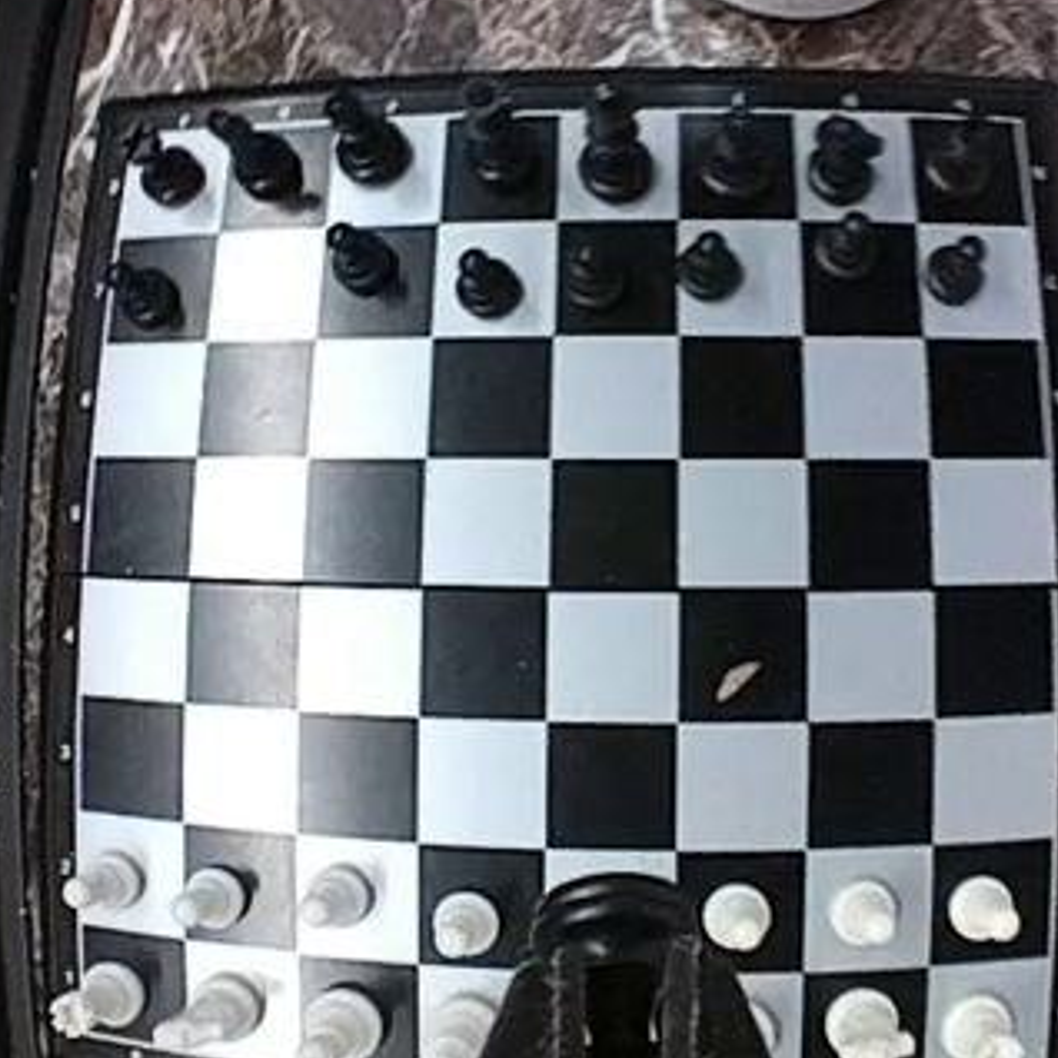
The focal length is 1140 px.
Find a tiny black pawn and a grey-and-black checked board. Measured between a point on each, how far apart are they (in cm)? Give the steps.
Tiny black pawn: at (364, 261), depth ≈ 28.7 cm
Grey-and-black checked board: at (424, 573), depth ≈ 27.8 cm
Difference across the image ≈ 8.1 cm
Depth difference = 28.7 − 27.8 = 0.9 cm
Straight-line distance = √(difference across the image² + depth difference²) = √(8.1² + 0.9²) = 8.1 cm
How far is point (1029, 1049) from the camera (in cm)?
24.7
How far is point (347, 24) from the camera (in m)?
0.329
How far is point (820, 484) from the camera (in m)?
0.278
